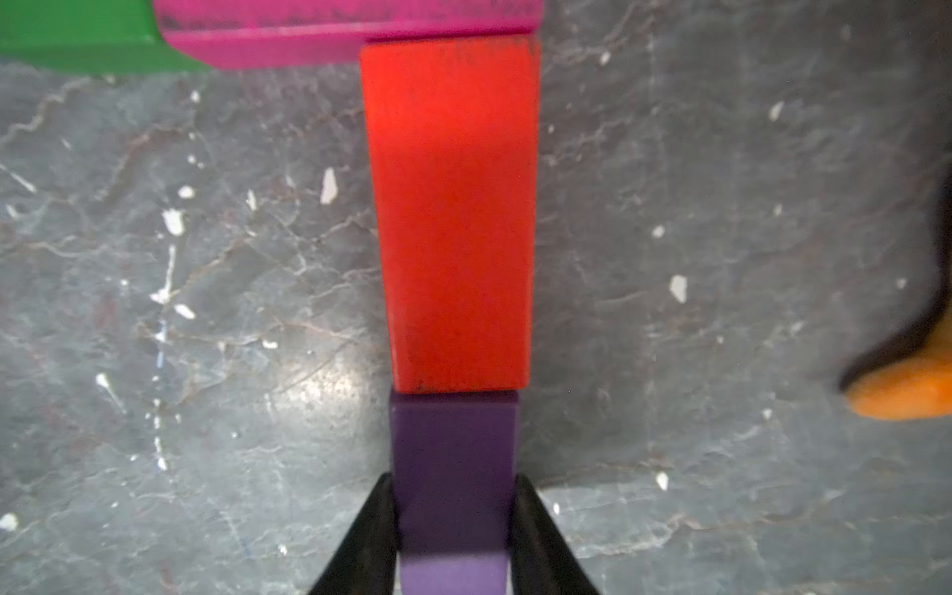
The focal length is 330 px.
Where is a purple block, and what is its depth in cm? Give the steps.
Location: (451, 430)
Endpoints: (394, 492), (513, 492)
Size in the image = 513 - 394 = 119 px
Real size ≈ 2.8 cm
Depth = focal length × real size / size in the image = 330 × 2.8 / 119 = 7.8 cm
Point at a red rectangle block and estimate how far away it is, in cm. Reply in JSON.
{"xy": [457, 300], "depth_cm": 6.6}
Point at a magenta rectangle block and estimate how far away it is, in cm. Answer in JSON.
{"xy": [233, 33], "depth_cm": 5.3}
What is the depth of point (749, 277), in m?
0.081
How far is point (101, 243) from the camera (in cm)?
7.8
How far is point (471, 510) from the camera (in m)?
0.081
